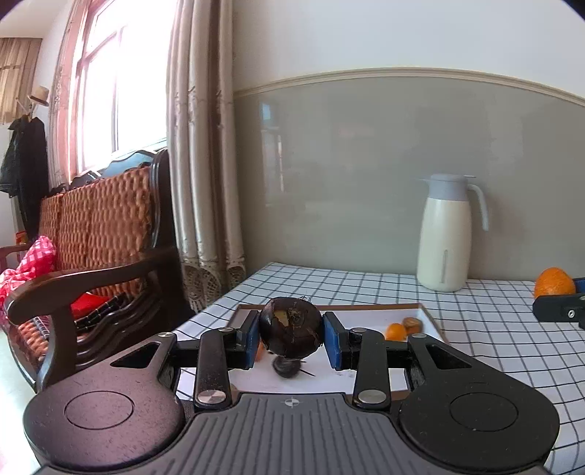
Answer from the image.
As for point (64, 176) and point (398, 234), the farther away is point (64, 176).
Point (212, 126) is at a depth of 0.717 metres.
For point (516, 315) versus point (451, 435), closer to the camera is point (451, 435).
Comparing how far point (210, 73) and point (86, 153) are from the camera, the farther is point (86, 153).
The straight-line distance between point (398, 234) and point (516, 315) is 0.378 metres.
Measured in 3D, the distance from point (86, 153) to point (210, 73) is 1.349 metres.
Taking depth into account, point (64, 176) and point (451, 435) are 2.089 metres apart.
